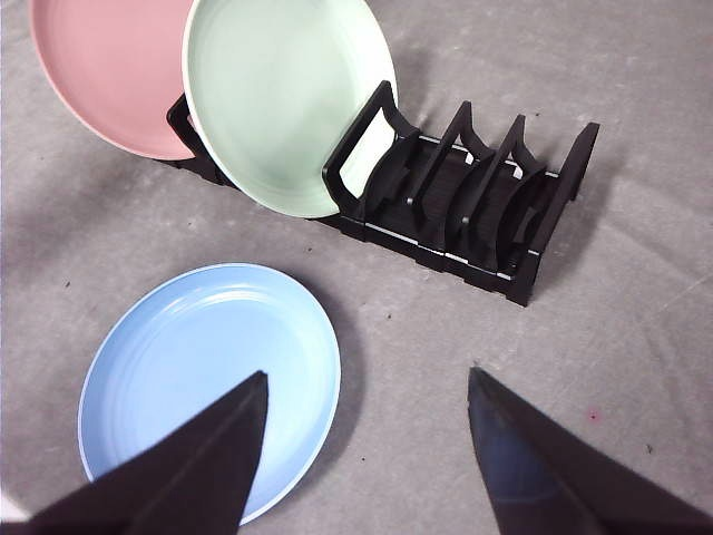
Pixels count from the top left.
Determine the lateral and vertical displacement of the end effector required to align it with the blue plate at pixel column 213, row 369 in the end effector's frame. 12.0 cm left / 14.6 cm down.
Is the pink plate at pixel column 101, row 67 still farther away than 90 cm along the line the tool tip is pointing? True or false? False.
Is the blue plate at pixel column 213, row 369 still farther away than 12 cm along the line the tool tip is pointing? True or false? True.
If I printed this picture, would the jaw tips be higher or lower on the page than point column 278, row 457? Higher.
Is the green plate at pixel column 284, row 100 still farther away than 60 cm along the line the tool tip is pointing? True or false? False.
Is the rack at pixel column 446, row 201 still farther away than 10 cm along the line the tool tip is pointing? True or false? True.
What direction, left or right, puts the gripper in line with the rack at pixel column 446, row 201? Right.
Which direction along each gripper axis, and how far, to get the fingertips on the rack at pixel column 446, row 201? 6.6 cm right / 2.8 cm down / 30.1 cm forward.
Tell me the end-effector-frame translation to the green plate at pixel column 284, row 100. 6.5 cm left / 4.9 cm up / 32.2 cm forward.
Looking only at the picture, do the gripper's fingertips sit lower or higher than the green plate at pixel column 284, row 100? Lower.
